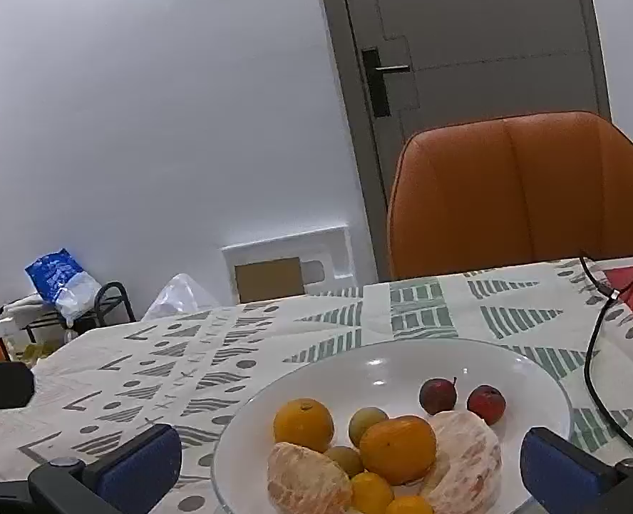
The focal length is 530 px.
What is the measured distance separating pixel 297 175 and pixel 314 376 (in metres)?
1.538

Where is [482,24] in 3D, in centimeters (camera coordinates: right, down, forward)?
(54.6, -79.5, 161.6)

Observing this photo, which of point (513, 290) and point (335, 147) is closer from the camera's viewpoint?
point (513, 290)

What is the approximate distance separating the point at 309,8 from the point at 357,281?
0.992 metres

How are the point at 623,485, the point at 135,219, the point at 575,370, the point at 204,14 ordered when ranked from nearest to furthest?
the point at 623,485 → the point at 575,370 → the point at 204,14 → the point at 135,219

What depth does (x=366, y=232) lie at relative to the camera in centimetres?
188.8

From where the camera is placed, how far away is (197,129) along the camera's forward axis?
1.883 m

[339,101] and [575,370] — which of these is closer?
[575,370]

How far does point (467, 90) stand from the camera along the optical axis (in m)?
1.691

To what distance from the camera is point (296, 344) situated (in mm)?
516

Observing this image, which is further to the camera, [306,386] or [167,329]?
[167,329]

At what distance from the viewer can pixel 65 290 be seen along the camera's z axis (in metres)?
1.958

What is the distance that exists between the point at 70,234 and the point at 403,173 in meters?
1.727

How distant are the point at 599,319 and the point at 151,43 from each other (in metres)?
1.859

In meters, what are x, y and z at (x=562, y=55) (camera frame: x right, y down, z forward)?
(0.824, -0.709, 1.595)

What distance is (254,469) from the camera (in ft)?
1.009

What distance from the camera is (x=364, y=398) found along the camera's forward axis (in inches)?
14.59

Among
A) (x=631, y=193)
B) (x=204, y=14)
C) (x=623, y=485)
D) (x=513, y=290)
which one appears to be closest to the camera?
(x=623, y=485)

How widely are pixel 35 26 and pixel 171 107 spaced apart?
77.3 cm

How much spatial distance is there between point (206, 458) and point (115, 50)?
1889mm

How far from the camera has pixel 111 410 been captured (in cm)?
46.2

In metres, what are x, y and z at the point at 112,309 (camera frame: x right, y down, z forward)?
(-0.844, 0.202, 2.078)

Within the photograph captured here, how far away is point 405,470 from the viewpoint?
0.274 meters
